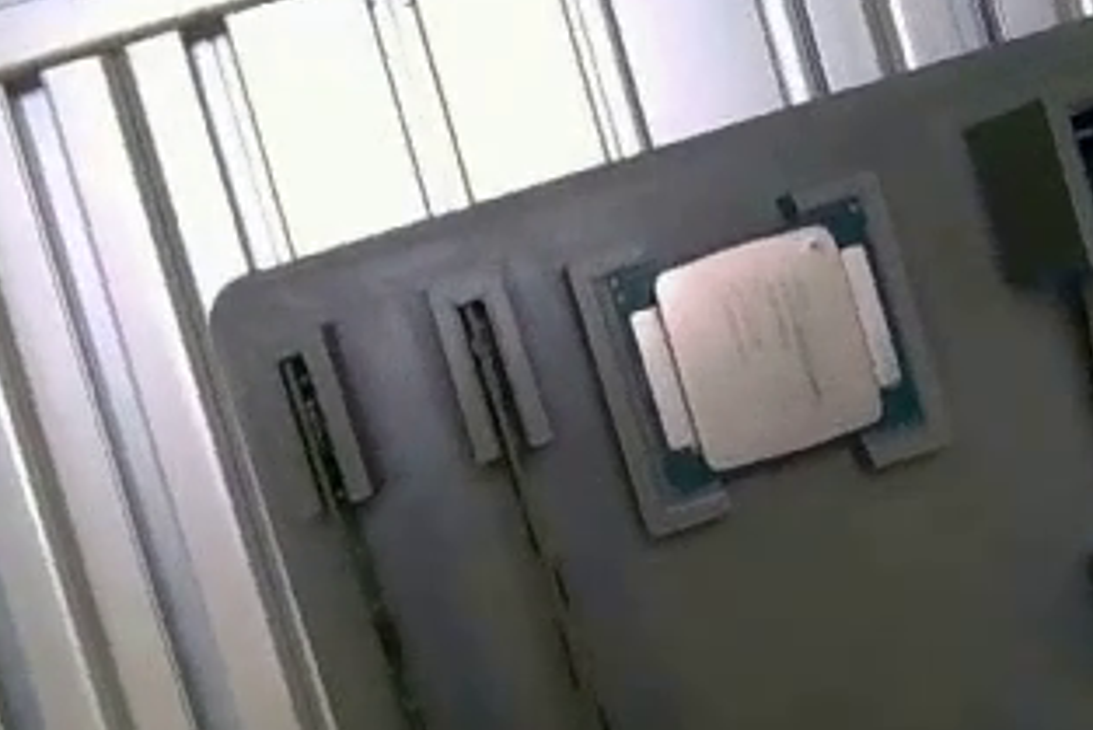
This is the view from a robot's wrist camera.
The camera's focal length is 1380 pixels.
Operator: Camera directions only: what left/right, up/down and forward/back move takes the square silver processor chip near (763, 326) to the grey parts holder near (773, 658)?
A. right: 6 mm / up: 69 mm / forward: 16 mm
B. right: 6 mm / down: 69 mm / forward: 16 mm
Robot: B
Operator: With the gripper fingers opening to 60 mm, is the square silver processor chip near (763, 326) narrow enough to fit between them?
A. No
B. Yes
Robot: B
